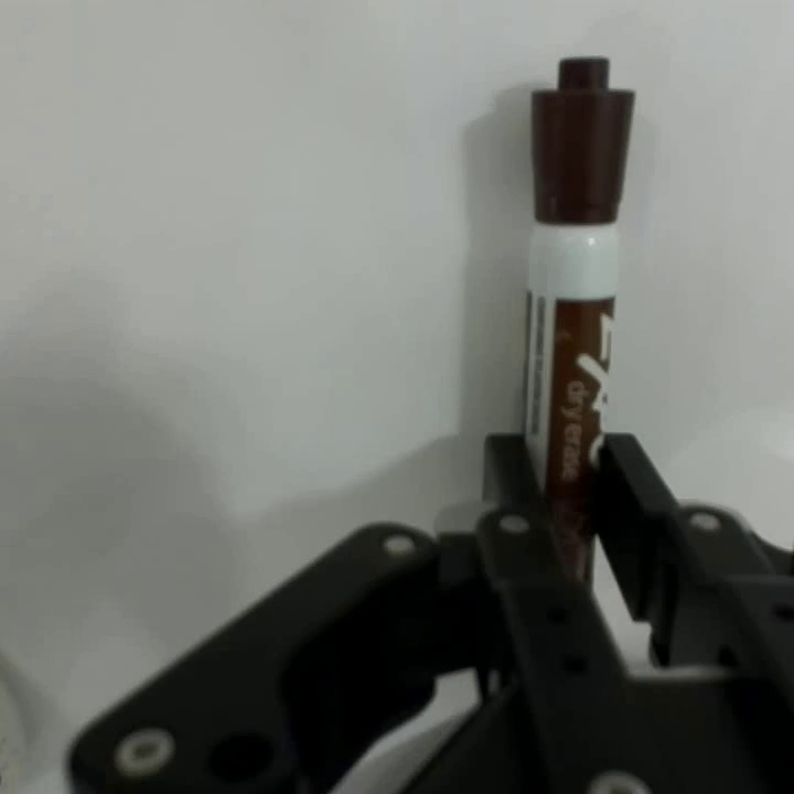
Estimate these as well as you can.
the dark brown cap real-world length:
3 cm
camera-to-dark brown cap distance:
14 cm
